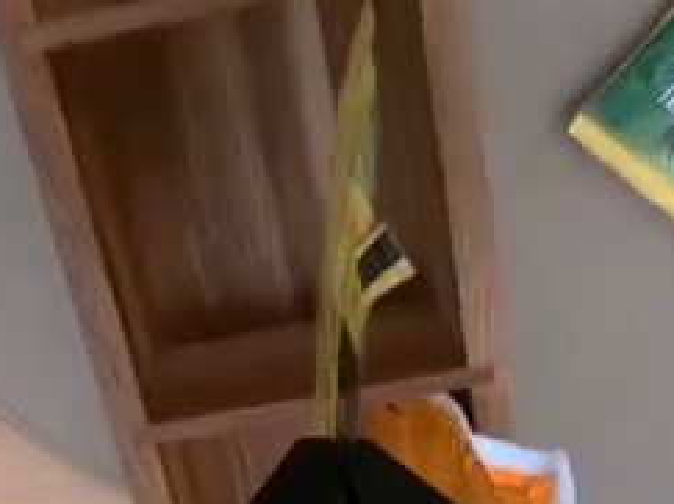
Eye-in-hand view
(1) Please tell me the depth of the spot at (x=506, y=65) as seen from the camera. [centimetres]
Solution: 21 cm.
(2) Estimate the distance between the camera and the spot at (x=545, y=391). [centimetres]
Solution: 23 cm.
(3) Of the two, the spot at (x=73, y=148) and the long brown wooden tray near (x=167, y=128), which is closest to the camera?
Solution: The spot at (x=73, y=148).
(4) The spot at (x=456, y=333) is it farther from camera than the spot at (x=550, y=48)?
Solution: No.
(5) camera to the spot at (x=278, y=84) distance pls
[centimetres]
Solution: 19 cm.
(6) What's the camera's distance to the spot at (x=106, y=350), in centimetres?
Solution: 17 cm.
(7) Roughly how far is the long brown wooden tray near (x=167, y=128) from the spot at (x=545, y=391) in the actual scene, in centimetres?
Solution: 12 cm.
